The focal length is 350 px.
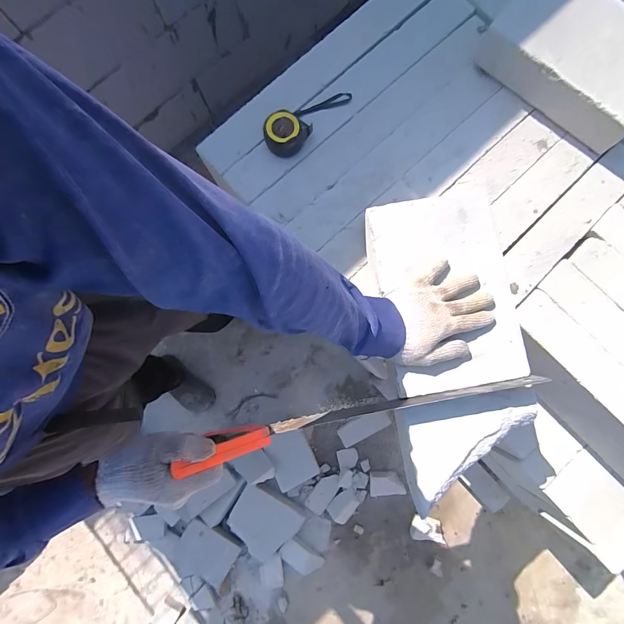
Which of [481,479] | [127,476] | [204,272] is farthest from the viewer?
[481,479]

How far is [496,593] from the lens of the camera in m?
1.17

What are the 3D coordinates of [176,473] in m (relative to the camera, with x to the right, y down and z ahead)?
(-0.152, 0.183, 0.406)

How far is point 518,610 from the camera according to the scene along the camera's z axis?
3.757 feet

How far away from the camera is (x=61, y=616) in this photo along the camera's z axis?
1.25 m

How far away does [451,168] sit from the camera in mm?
621

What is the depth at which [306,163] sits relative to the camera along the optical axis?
2.078ft

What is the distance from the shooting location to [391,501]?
4.088 feet

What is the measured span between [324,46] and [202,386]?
112.4cm

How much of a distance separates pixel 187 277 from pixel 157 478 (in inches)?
11.30

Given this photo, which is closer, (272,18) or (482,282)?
(482,282)

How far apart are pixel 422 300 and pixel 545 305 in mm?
264

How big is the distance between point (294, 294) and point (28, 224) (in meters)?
0.19

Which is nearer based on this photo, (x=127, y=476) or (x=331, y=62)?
(x=127, y=476)

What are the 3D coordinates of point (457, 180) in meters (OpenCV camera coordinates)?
(0.267, -0.240, 0.618)

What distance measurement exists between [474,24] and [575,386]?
0.71 m

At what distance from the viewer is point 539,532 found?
117.1 cm

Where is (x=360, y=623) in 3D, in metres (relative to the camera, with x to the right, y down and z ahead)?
(0.171, 1.069, 1.188)

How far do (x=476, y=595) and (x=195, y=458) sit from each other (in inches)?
52.39

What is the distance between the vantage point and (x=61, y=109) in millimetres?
155

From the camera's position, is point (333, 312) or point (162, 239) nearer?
point (162, 239)

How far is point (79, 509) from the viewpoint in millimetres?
402

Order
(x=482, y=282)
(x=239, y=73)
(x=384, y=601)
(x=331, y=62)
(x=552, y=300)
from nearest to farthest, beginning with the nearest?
(x=482, y=282), (x=552, y=300), (x=331, y=62), (x=384, y=601), (x=239, y=73)
